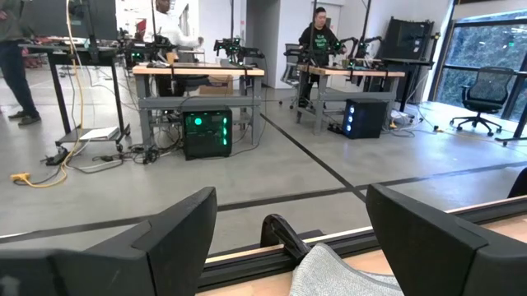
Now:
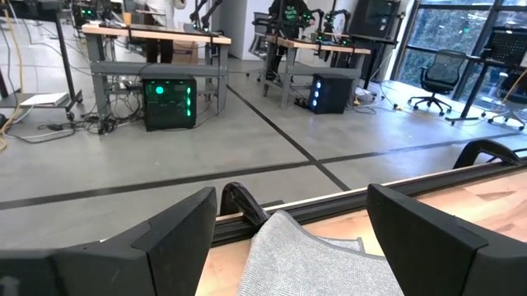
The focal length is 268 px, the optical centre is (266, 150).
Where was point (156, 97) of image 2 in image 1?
[194, 128]
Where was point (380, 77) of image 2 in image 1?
[417, 99]
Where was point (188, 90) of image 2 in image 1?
[225, 120]
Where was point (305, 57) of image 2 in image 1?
[336, 83]
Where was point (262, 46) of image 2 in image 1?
[294, 75]
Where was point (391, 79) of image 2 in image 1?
[429, 100]
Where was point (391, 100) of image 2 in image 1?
[431, 122]
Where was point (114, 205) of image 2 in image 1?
hidden
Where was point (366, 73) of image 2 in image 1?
[402, 95]
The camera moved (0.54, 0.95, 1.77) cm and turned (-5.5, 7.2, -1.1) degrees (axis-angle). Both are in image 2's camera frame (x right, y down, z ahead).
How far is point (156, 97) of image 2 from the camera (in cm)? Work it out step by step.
Match in image 1: (194, 128)
Lens distortion: small
Corrected for the turn = (194, 128) rotated by (5.5, -7.2, 1.1) degrees = (156, 98)
Shift in y = 98 - 97 = 1 px, too small to triangulate
Depth ≈ 228.8 cm
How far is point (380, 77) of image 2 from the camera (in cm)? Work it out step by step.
Match in image 1: (417, 99)
Lens distortion: small
Corrected for the turn = (417, 99) rotated by (5.5, -7.2, 1.1) degrees = (379, 78)
Shift in x = 379 - 380 = -1 px, too small to triangulate
Depth ≈ 510.8 cm
